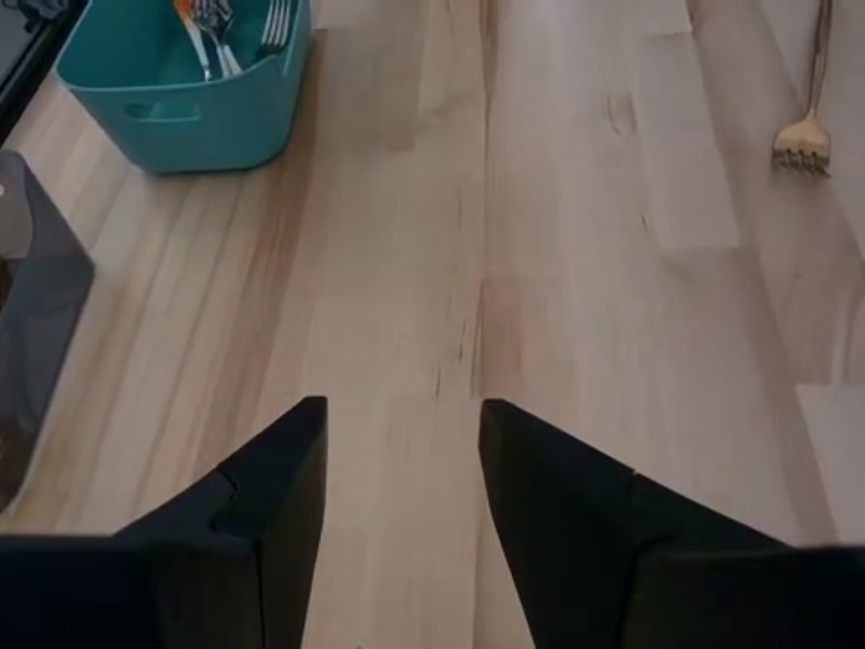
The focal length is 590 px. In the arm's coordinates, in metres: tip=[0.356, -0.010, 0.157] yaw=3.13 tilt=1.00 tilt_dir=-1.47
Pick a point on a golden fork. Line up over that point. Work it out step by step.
Golden fork: pixel (802, 137)
Spot straight below the gripper: (455, 612)
Error right in the picture ≈ 0.219 m
Error up in the picture ≈ 0.233 m
Picture right, in the arm's axes = (cos(yaw), sin(yaw)) = (cos(3.13), sin(3.13)) = (-1.000, 0.012)
Picture up, in the arm's axes = (-sin(yaw), cos(yaw)) = (-0.012, -1.000)
Move = error right × picture right + error up × picture up = 0.219 × (-1.000, 0.012) + 0.233 × (-0.012, -1.000) = (-0.222, -0.230) m
New position = tip + move = (0.356, -0.010) + (-0.222, -0.230) = (0.134, -0.240) m
Distance to move = √((-0.222)² + (-0.230)²) = 0.320 m
Already lined up (within 0.02 m)? 0.320 ≥ 0.02, so no
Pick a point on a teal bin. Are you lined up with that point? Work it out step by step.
Teal bin: pixel (186, 125)
Spot straight below the gripper: (455, 612)
Error right in the picture ≈ -0.135 m
Error up in the picture ≈ 0.266 m
Picture right, in the arm's axes = (cos(yaw), sin(yaw)) = (cos(3.13), sin(3.13)) = (-1.000, 0.012)
Picture up, in the arm's axes = (-sin(yaw), cos(yaw)) = (-0.012, -1.000)
Move = error right × picture right + error up × picture up = -0.135 × (-1.000, 0.012) + 0.266 × (-0.012, -1.000) = (0.132, -0.268) m
New position = tip + move = (0.356, -0.010) + (0.132, -0.268) = (0.488, -0.278) m
Distance to move = √(0.132² + (-0.268)²) = 0.299 m
Lined up (within 0.02 m)? 0.299 ≥ 0.02, so no
